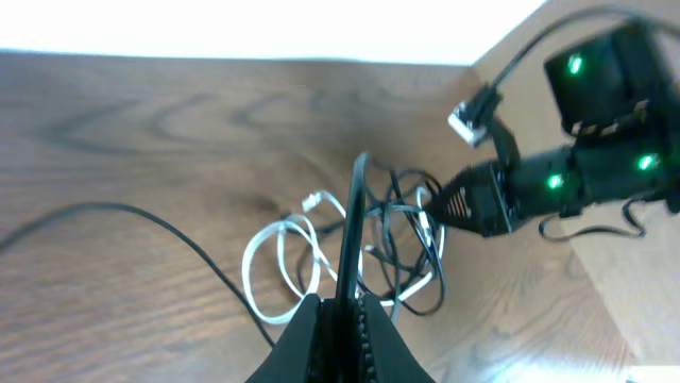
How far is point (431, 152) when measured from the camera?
679 mm

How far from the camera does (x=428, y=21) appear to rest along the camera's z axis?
25.57 inches

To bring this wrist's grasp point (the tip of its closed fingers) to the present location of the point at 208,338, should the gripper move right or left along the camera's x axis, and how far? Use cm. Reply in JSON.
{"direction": "left", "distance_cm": 13.5}

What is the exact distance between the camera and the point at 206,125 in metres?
0.44

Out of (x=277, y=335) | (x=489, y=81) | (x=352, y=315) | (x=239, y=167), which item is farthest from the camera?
(x=489, y=81)

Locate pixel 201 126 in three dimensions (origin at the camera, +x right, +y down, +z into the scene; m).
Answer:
(-0.180, -0.084, 0.438)

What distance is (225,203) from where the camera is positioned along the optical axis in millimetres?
415

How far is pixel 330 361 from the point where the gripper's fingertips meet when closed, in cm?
1.8

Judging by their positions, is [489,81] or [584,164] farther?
[489,81]

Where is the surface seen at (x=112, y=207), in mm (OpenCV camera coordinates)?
(-233, 16, 347)

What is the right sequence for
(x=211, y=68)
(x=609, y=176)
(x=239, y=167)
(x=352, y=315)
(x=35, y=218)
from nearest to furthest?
(x=352, y=315) < (x=609, y=176) < (x=35, y=218) < (x=239, y=167) < (x=211, y=68)

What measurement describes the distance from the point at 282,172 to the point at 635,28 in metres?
0.38

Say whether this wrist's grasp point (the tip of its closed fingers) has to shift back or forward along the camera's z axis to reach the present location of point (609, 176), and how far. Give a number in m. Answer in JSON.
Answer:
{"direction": "forward", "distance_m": 0.157}

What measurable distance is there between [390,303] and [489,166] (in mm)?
262

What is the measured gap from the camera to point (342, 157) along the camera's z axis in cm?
54.7

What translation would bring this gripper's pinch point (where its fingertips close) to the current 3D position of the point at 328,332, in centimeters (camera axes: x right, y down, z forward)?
(-0.2, -0.1, -1.4)

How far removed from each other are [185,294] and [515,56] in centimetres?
87.3

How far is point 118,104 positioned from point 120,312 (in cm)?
23.0

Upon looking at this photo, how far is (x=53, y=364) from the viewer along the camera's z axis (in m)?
0.28

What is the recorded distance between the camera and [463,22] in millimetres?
705

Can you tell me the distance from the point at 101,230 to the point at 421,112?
23.19 inches

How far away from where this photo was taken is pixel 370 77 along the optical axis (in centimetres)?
67.1

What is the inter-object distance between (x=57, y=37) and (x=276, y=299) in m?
0.37

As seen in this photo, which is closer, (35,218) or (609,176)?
(609,176)

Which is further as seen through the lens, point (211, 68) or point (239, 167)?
point (211, 68)

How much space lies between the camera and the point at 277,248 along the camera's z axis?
0.43m

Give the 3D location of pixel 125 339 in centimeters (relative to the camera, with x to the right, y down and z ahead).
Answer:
(-19.8, 13.5, 31.3)
